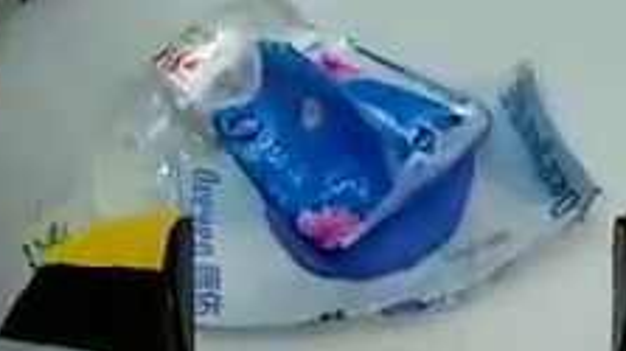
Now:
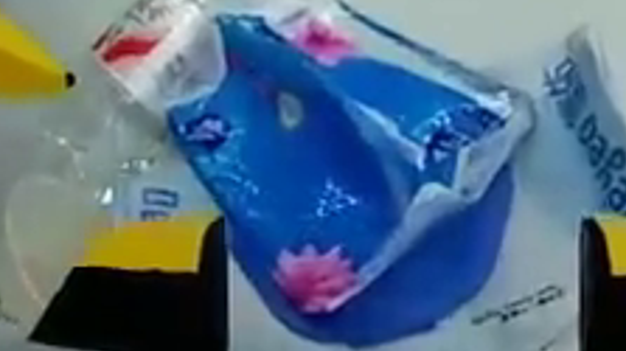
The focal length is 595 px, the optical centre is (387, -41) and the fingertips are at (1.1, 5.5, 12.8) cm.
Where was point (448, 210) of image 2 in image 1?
[426, 181]
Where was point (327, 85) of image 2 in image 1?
[343, 93]
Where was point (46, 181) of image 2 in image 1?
[116, 159]
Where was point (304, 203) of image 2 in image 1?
[320, 178]
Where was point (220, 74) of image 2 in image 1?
[257, 85]
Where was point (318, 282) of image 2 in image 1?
[333, 229]
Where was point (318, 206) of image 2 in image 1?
[331, 180]
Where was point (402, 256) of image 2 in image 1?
[392, 214]
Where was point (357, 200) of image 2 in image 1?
[361, 176]
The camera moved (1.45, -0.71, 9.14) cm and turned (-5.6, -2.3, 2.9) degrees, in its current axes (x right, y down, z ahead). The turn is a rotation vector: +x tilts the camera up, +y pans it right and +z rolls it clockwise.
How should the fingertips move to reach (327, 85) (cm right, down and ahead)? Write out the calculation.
Same point in image 1: (343, 93)
Lens distortion: small
Without the rotation = (343, 93) rotated by (5.6, 2.3, -2.9) degrees = (373, 34)
Parallax in y = 34 − 85 = -51 px
Pixels from centre = 34 − (-41) = 75 px
Depth = (focal length × move down − pixels from centre × move ahead) ÷ parallax = (595 × (-0.71) − 75 × 9.14) ÷ (-51) = (-422.45 − 685.5) ÷ (-51) = -1107.95 ÷ (-51) = 21.7 cm
Right of the camera = (x − centre x) × depth ÷ focal length = (327 − 387) × 21.7 ÷ 595 = -2.2 cm
Down from the camera = (y − centre y) × depth ÷ focal length = (85 − (-41)) × 21.7 ÷ 595 = 4.6 cm
From the fingertips = (right, down, depth) − fingertips = (-2.2, 4.6, 21.7) − (1.1, 5.5, 12.8) = (-3.3, -0.9, 8.9) cm
Between the fingers? no
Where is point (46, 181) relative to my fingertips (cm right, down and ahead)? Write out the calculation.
Same point in image 1: (116, 159)
Lens distortion: too large to triangulate
Depth by eye ≈ 20.1 cm
Right of the camera ≈ -14.0 cm
Down from the camera ≈ 9.1 cm
From the fingertips = (right, down, depth) − fingertips = (-14.0, 9.1, 20.1) − (1.1, 5.5, 12.8) = (-15.1, 3.6, 7.3) cm
Between the fingers? no
